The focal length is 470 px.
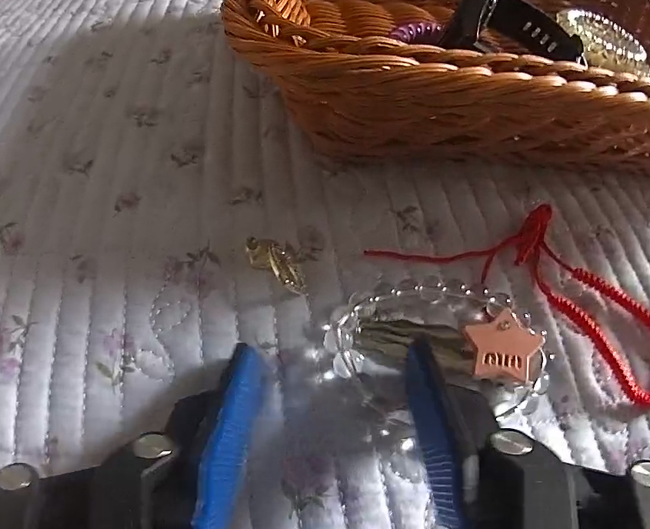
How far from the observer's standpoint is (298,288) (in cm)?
14.0

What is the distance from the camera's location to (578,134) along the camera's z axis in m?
0.153

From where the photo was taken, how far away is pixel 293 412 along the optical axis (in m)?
0.118

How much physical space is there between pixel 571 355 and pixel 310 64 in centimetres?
11.4

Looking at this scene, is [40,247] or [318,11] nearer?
[40,247]

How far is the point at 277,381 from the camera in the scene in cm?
12.2

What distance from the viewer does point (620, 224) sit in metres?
0.164

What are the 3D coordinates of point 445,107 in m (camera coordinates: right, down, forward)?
(0.035, -0.045, 0.129)

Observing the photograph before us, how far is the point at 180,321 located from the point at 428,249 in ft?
0.264

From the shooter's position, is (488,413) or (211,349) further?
(211,349)

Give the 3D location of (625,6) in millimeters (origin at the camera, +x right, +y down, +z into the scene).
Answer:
(205, -174, 240)

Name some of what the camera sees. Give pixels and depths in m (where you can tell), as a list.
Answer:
- clear bead bracelet (374, 316)
- pink star charm (506, 352): 0.125 m
- black watch (512, 27): 0.174 m

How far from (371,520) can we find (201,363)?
6.0cm

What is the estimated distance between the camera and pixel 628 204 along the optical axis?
17.2 centimetres

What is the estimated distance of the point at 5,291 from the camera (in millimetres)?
128

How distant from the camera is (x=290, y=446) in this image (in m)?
0.113

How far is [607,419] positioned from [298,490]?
92mm

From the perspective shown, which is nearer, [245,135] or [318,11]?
[245,135]
